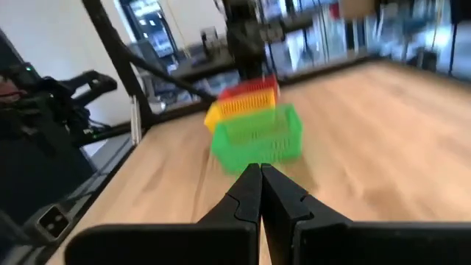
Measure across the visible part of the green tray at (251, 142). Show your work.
True span ~ 14.7 cm
Edge pixels: (212, 151), (302, 127)
Span in the image = sqrt((302 - 212)**2 + (151 - 127)**2) = 93 px
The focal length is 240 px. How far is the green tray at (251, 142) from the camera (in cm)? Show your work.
Distance from the camera = focal length * true span / span in the image = 240 * 14.7 / 93 = 37.9 cm
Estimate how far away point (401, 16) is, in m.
2.701
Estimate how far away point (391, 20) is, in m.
2.785
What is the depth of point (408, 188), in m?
0.278
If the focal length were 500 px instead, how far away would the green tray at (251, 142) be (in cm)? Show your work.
Distance from the camera = focal length * true span / span in the image = 500 * 14.7 / 93 = 79.0 cm
